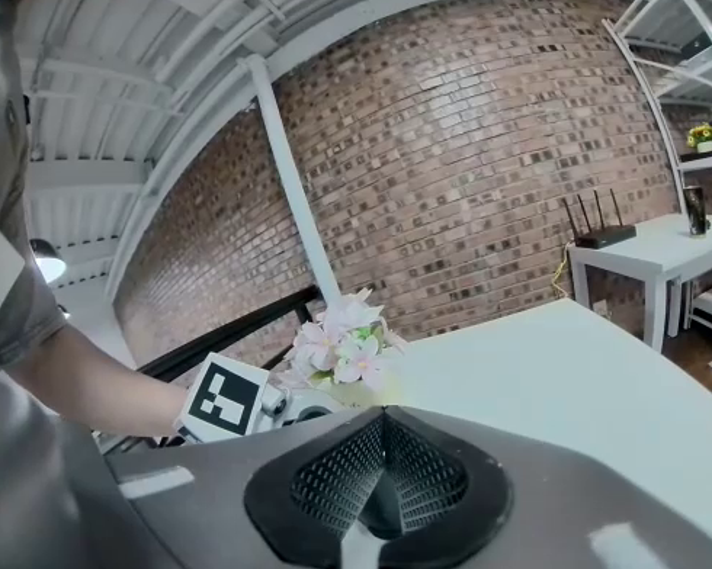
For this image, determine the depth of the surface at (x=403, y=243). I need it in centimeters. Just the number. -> 109
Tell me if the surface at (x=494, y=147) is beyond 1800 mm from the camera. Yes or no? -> No
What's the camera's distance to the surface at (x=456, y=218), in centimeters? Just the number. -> 97
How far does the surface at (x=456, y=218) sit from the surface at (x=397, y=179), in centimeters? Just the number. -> 35
